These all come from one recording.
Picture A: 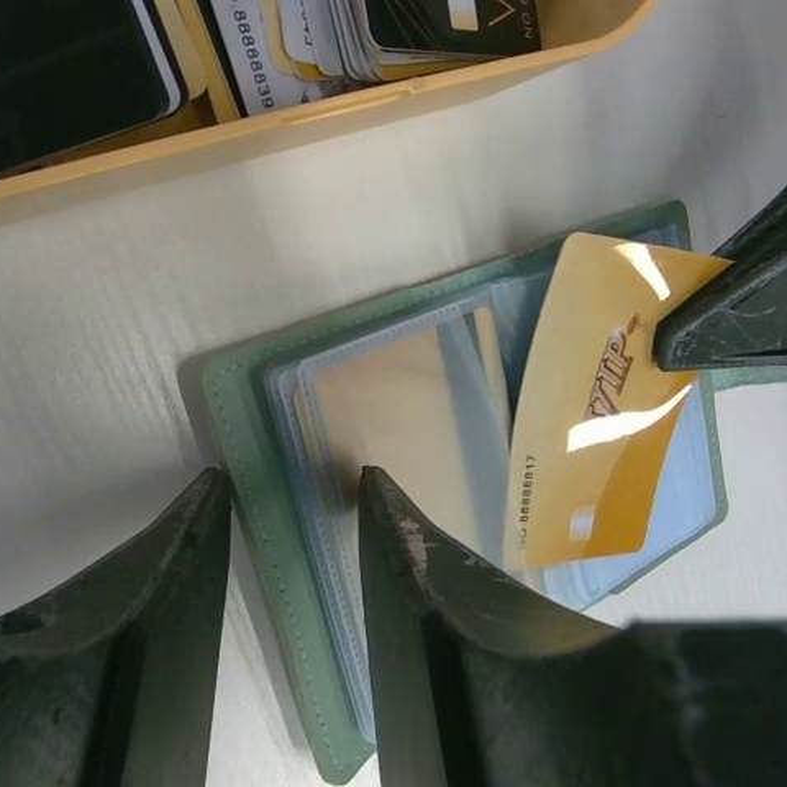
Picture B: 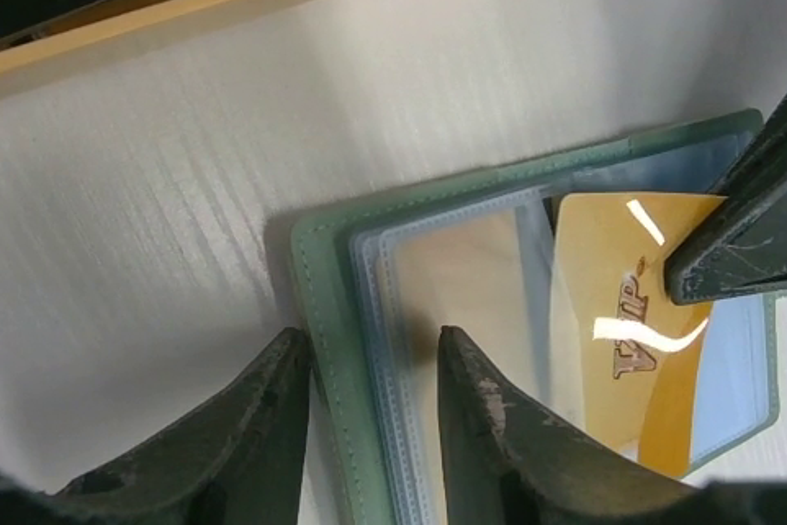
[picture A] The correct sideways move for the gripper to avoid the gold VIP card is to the left.
